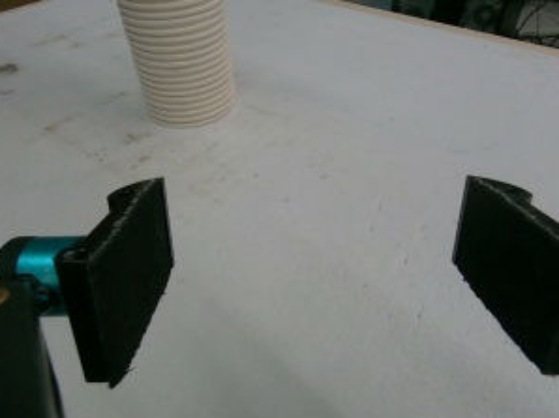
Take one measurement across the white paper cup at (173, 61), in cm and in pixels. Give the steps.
Real span: about 6.6 cm
Opposite edges: (136, 66), (227, 54)
Apparent span = sqrt((227 - 136)^2 + (66 - 54)^2) = 92 px
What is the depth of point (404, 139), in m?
0.292
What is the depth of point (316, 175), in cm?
26.7
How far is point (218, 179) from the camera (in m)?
0.268
